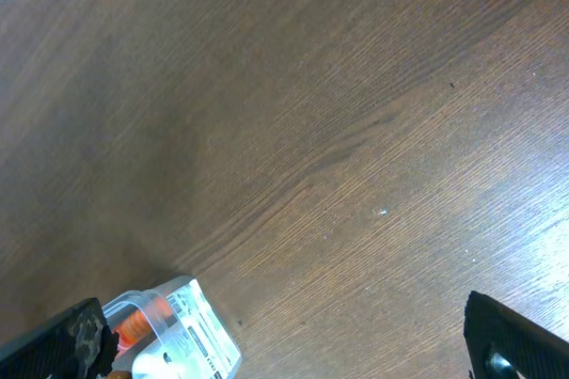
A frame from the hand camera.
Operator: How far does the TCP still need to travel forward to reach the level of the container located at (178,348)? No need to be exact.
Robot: Roughly 13 cm ahead of the tips.
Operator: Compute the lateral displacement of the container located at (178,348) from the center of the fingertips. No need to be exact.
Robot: 8 cm to the left.
